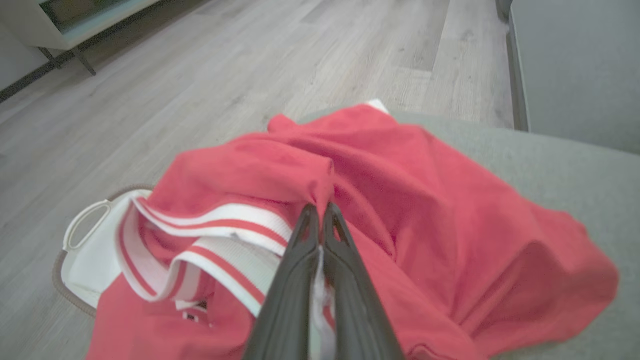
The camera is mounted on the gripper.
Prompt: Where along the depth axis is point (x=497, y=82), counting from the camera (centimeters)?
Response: 90.2 cm from the camera.

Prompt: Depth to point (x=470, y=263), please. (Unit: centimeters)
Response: Its depth is about 14.0 cm.

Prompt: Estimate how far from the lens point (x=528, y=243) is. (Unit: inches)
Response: 4.8 in, roughly.

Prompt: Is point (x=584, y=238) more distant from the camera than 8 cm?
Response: yep

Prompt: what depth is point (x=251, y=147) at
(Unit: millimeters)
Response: Its depth is about 141 mm.

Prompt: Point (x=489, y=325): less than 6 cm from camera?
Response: nope

